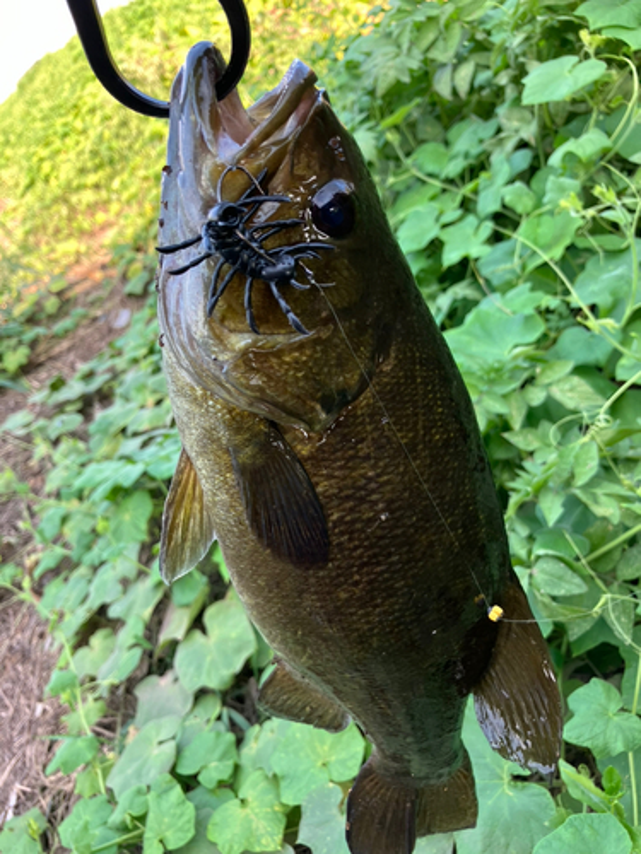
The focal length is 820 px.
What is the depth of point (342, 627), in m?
0.36
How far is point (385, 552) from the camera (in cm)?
34.3
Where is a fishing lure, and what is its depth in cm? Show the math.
Position in the image: (248, 248)
Edges: (217, 185), (308, 333)
Size in the image = sqrt((308 - 217)^2 + (333 - 185)^2) = 174 px
True size: about 6.0 cm
Depth = focal length * true size / size in the image = 820 * 6.0 / 174 = 28.3 cm
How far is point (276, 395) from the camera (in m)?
0.32
